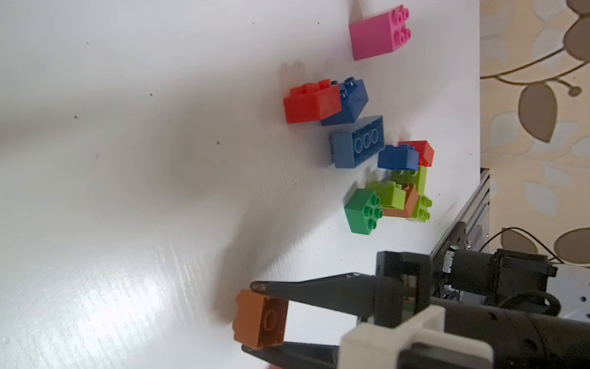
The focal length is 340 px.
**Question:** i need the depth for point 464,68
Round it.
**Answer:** Close to 64 centimetres.

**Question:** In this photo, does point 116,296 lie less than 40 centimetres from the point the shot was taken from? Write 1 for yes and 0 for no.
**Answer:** 1

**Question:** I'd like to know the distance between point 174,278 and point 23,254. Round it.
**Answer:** Close to 8 centimetres.

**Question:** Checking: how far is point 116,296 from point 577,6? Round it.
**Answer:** The distance is about 83 centimetres.

